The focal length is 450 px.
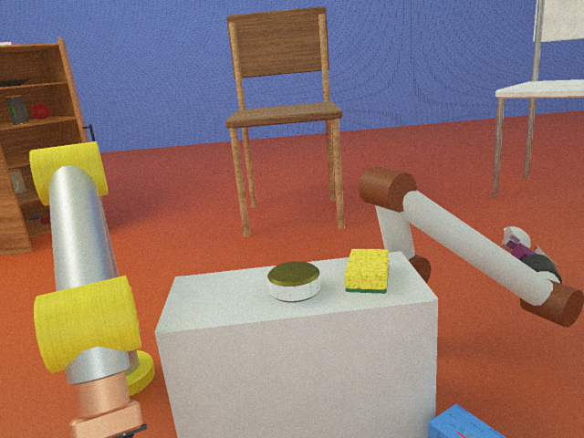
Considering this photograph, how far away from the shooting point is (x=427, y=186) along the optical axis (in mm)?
2229

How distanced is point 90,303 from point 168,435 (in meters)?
0.409

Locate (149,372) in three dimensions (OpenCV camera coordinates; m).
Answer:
(-0.314, 0.338, 0.984)

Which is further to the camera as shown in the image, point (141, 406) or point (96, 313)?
point (141, 406)

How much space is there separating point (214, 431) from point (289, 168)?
2267mm

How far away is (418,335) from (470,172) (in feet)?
6.310

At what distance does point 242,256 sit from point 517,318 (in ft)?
2.945

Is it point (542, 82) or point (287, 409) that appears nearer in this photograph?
point (287, 409)

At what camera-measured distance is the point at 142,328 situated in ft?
3.974

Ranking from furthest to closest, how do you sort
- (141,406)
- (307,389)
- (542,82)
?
(542,82) > (141,406) > (307,389)

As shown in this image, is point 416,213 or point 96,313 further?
point 416,213

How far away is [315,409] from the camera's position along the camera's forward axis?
71.6 centimetres

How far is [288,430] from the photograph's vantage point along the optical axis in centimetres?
72.6

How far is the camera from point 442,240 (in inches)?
34.47

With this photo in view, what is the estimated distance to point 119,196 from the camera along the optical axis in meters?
2.574

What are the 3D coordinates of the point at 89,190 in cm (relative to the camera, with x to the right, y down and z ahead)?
(-34.6, -4.9, 76.7)

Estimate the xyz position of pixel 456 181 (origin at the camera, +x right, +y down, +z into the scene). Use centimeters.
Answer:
(83.7, -19.3, 227.6)

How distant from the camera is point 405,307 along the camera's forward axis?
2.193 ft

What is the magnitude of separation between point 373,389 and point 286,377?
142 millimetres

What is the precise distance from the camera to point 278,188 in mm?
2441

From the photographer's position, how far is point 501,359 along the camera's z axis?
0.966 meters

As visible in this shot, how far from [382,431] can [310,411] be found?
0.130 metres

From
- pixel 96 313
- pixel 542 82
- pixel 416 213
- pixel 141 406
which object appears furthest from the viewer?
pixel 542 82
